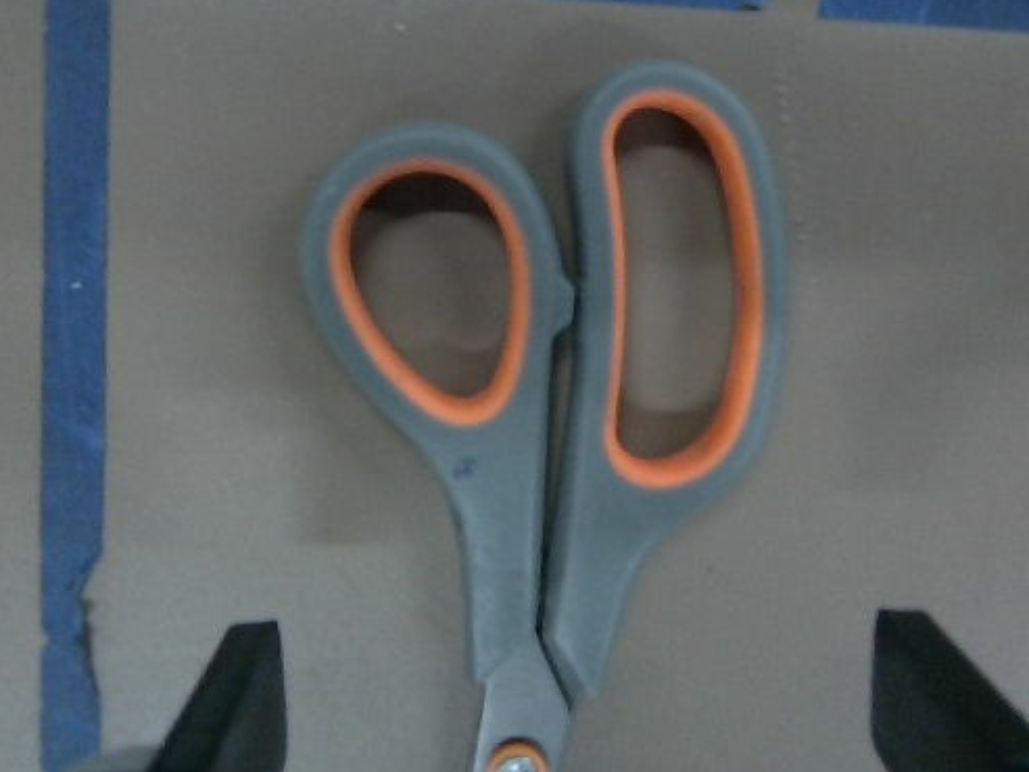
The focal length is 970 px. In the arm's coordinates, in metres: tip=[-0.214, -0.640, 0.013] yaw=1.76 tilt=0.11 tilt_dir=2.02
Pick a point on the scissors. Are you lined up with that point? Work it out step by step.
Scissors: at (539, 629)
Going straight down, the gripper lands at: (567, 632)
Offset right in the picture ≈ -0.004 m
Offset up in the picture ≈ 0.000 m
Picture right, in the arm's axes = (cos(yaw), sin(yaw)) = (cos(1.76), sin(1.76)) = (-0.188, 0.982)
Picture up, in the arm's axes = (-sin(yaw), cos(yaw)) = (-0.982, -0.188)
Move = offset right * picture right + offset up * picture up = -0.004 * (-0.188, 0.982) + 0.000 * (-0.982, -0.188) = (0.001, -0.004) m
Target = tip + move = (-0.214, -0.640) + (0.001, -0.004) = (-0.213, -0.644) m
Length of the move = sqrt(0.001^2 + (-0.004)^2) = 0.004 m
Lined up (within 0.02 m)? 0.004 < 0.02, so yes
